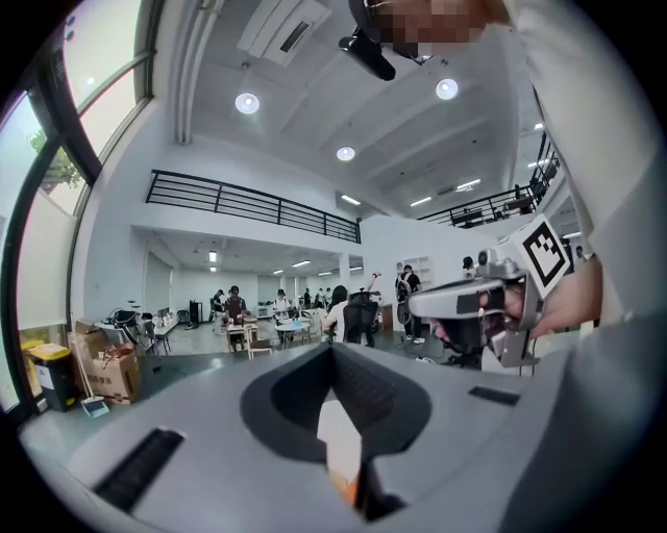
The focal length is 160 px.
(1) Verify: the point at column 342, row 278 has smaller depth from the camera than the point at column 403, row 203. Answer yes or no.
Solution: yes
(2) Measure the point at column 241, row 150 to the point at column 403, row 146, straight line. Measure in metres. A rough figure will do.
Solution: 5.5
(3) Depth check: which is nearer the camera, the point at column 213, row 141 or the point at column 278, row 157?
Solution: point at column 213, row 141
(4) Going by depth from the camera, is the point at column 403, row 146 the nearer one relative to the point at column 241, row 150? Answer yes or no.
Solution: no
